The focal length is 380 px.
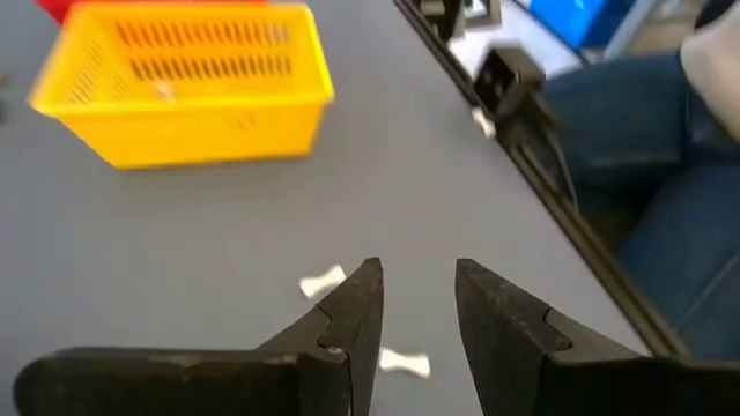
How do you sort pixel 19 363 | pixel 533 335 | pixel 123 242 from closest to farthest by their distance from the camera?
pixel 533 335 → pixel 19 363 → pixel 123 242

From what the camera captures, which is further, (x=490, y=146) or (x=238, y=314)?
(x=490, y=146)

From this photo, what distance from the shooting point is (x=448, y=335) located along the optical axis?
19.8 cm

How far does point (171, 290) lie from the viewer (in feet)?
0.639

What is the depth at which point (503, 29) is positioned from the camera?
2188mm

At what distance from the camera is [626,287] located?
226 millimetres

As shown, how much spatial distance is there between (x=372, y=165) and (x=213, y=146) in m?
0.105

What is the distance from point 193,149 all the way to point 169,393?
225mm

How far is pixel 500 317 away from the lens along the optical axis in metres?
0.073

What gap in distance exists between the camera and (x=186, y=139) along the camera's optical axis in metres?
0.224

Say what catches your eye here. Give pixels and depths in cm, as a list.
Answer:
- yellow basket (185, 81): 29.1 cm

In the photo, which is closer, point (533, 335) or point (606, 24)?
point (533, 335)

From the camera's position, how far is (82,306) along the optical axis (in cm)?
18.4

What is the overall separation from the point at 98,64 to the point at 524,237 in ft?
0.977

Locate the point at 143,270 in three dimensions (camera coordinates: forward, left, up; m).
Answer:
(0.199, 0.123, -0.032)

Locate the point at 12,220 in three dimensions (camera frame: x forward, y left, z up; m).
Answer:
(0.207, 0.202, -0.005)

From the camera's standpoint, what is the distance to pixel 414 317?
7.94 inches

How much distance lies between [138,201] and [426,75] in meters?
0.252
